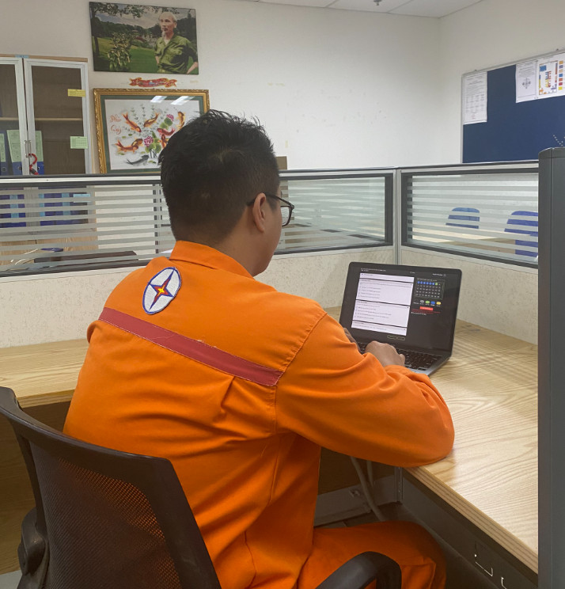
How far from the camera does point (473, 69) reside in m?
5.41

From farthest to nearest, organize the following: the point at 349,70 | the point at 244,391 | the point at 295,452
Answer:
the point at 349,70 > the point at 295,452 > the point at 244,391

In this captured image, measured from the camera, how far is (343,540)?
3.56 ft

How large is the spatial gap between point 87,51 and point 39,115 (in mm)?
746

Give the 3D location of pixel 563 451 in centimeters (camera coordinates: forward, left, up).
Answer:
(65, -31, -18)

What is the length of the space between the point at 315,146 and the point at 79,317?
3.95 meters

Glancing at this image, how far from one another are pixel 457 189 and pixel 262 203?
1086mm

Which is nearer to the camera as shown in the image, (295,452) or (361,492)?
(295,452)

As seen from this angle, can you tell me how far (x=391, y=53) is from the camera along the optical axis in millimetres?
5566

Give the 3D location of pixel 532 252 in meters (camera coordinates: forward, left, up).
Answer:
(1.65, -0.70, 0.12)

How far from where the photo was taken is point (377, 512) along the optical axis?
6.49 feet

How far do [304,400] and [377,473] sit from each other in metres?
1.39

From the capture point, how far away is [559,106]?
4.61 metres

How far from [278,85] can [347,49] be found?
78 centimetres

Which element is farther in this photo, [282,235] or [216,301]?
[282,235]

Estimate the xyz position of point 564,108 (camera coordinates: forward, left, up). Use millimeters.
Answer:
(4555, -2192, 1442)

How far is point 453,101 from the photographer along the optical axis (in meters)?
5.70

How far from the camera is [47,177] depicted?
1.68 metres

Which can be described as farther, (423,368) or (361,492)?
(361,492)

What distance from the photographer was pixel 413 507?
2.03 metres

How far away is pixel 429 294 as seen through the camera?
5.37 ft

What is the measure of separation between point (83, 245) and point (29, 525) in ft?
3.15

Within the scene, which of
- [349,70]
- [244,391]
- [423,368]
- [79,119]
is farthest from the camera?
[349,70]
